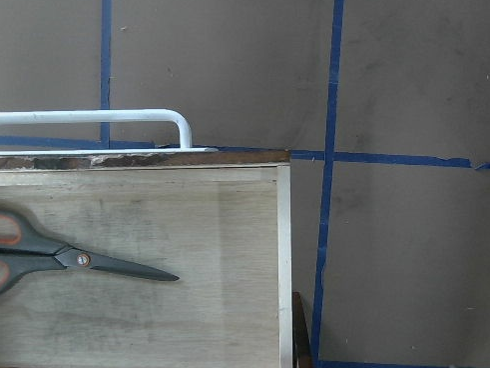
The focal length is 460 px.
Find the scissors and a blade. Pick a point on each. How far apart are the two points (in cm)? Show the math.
Scissors: pixel (12, 251), depth ≈ 39.1 cm
Blade: pixel (74, 258), depth ≈ 38.9 cm
Difference in the image plane ≈ 5.4 cm
Depth difference = 39.1 − 38.9 = 0.2 cm
Straight-line distance = √(difference in the image plane² + depth difference²) = √(5.4² + 0.2²) = 5.4 cm
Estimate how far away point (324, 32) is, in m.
0.483
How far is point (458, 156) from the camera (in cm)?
49.8
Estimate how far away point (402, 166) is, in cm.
50.0
